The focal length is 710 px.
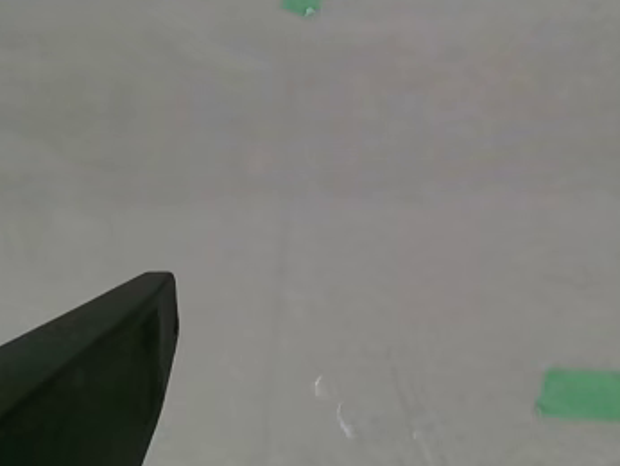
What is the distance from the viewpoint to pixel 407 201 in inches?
12.02

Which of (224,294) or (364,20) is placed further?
(364,20)

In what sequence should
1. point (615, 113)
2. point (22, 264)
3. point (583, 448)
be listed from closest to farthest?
point (583, 448) < point (615, 113) < point (22, 264)

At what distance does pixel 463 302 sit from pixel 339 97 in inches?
4.27

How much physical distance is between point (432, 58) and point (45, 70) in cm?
19.0

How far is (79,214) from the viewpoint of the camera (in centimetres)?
32.6

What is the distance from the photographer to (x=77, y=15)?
35.4 centimetres

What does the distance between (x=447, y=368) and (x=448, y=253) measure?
4.7cm

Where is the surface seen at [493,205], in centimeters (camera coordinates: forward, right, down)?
(29.9, 7.9, -1.2)

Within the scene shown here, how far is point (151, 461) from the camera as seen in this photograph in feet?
0.961

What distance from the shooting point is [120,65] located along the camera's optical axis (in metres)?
0.343

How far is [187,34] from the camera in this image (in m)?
0.343

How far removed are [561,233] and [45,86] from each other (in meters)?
0.252

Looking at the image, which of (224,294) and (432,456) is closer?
(432,456)

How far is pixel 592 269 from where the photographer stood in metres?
0.287

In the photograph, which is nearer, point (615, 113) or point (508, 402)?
point (508, 402)

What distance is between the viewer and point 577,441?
0.272 m

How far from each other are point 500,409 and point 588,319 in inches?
2.01

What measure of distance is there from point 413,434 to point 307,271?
7.9 cm

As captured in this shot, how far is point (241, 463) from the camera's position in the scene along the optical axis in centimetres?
28.8

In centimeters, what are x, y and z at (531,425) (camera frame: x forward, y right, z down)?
(27.6, 8.7, 7.5)

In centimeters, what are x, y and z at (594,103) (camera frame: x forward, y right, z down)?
(30.4, 12.7, -5.8)

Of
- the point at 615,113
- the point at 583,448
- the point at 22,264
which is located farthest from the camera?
the point at 22,264
